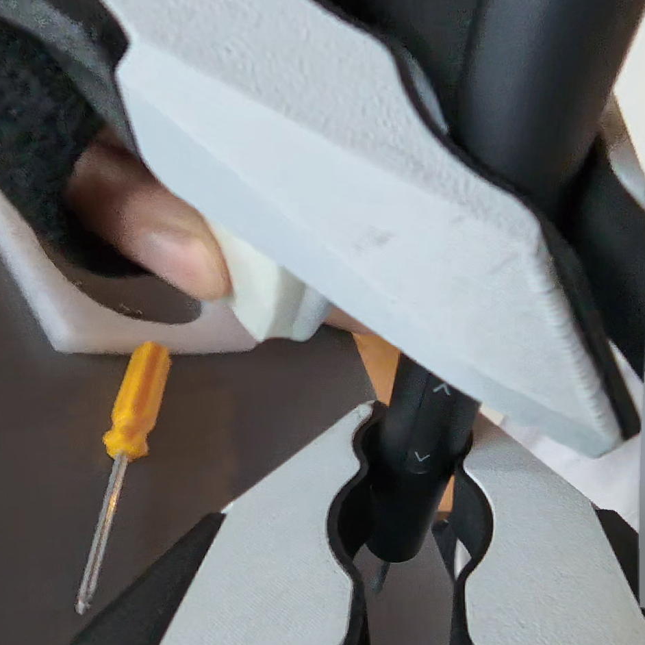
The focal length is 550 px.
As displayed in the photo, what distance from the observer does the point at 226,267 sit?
4.08 inches

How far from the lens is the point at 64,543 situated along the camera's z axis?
0.217 metres

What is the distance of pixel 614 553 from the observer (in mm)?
73

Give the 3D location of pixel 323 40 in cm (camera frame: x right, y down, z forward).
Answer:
(0.2, -2.8, 6.7)

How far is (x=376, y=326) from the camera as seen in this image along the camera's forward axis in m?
0.065

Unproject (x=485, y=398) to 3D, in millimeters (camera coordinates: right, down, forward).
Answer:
(19, 9, 62)

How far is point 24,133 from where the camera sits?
0.091 m

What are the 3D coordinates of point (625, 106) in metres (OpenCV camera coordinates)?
(0.363, -0.243, 0.672)

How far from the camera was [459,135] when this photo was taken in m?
0.067

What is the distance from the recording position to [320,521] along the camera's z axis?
0.294ft

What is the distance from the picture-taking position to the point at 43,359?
27.9 centimetres

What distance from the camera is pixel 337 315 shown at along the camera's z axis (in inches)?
16.41
